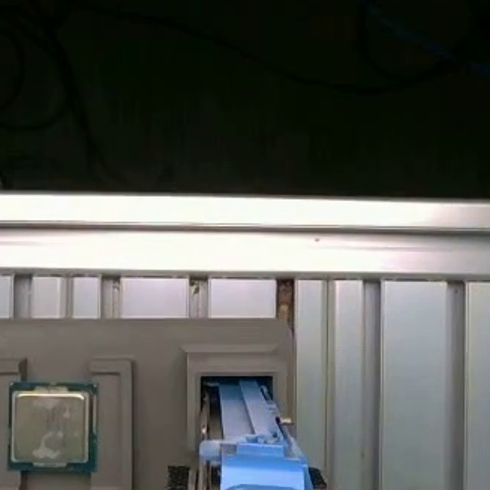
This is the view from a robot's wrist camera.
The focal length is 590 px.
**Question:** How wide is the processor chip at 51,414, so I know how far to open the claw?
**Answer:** Roughly 35 millimetres.

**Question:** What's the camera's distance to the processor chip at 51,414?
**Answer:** Roughly 251 millimetres.

